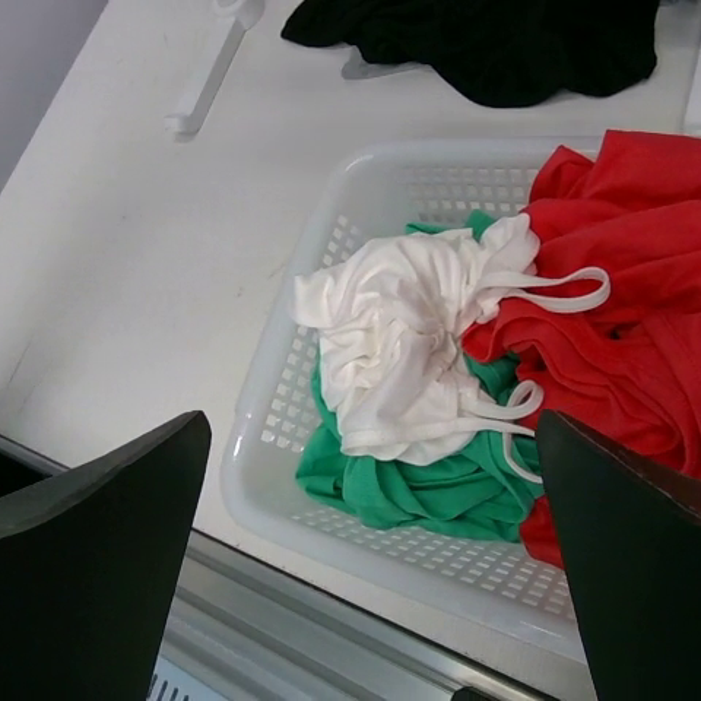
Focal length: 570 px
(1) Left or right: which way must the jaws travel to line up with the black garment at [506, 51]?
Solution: Right
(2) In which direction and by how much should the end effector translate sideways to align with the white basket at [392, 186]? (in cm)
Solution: Right 1.2 cm
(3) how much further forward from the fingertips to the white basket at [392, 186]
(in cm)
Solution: 26.1 cm
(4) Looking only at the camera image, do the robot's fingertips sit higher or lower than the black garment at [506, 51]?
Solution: Lower
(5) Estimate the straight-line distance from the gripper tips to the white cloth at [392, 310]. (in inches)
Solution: 6.7 in
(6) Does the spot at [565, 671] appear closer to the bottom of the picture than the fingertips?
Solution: Yes
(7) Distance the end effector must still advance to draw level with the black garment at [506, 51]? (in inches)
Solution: 16.7 in
